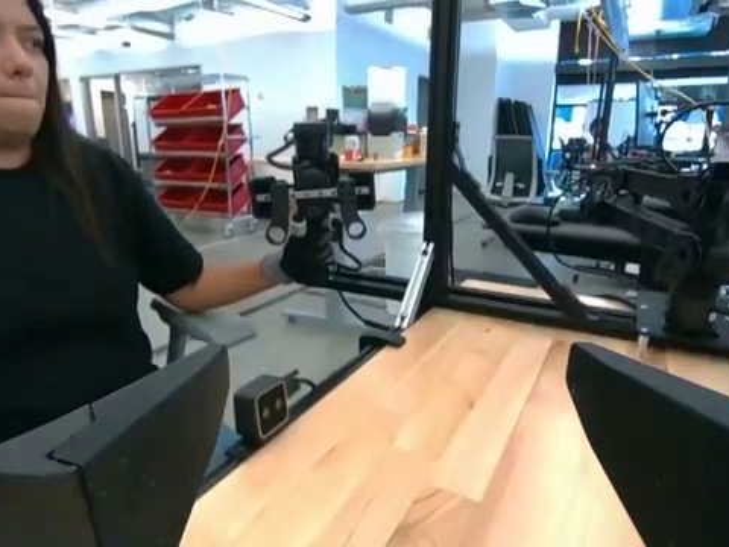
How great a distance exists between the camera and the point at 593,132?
14.685ft

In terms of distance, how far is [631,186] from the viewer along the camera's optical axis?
2.451 ft

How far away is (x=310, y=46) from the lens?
5.086 m

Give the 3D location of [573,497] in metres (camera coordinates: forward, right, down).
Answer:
(0.388, 0.165, 0.177)

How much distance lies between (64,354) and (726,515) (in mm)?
727

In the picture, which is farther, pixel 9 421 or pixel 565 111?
pixel 565 111

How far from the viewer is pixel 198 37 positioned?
5.087 metres

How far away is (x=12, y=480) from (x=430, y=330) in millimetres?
686

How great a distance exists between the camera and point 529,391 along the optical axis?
55.3cm

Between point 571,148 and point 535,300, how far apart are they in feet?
14.101

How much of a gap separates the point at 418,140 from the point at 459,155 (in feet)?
8.030

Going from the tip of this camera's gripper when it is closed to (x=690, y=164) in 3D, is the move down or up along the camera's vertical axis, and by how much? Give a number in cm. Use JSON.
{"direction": "up", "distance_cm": 16.1}

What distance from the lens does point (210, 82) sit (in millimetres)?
5041

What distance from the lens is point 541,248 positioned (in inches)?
45.79

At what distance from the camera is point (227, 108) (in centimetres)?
488.5

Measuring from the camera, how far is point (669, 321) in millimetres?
674

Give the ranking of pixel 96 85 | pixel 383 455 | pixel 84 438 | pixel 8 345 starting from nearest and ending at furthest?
pixel 84 438 → pixel 383 455 → pixel 8 345 → pixel 96 85

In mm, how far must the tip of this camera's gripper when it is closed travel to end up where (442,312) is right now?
699

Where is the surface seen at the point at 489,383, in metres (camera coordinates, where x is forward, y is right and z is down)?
(0.568, 0.144, 0.127)

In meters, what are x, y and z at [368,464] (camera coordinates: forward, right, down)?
(0.426, 0.003, 0.165)

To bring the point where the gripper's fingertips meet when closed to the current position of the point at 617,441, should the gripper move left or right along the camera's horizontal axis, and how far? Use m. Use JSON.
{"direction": "right", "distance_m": 0.037}

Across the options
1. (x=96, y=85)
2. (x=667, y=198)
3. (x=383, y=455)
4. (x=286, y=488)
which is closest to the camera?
(x=286, y=488)

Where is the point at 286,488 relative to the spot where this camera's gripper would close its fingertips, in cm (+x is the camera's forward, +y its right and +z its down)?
(28.5, -7.2, 15.4)

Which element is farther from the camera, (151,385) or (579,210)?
(579,210)

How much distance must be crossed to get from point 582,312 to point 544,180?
4.572 metres

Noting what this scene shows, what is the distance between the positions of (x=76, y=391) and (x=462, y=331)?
1.750ft

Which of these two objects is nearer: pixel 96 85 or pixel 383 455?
pixel 383 455
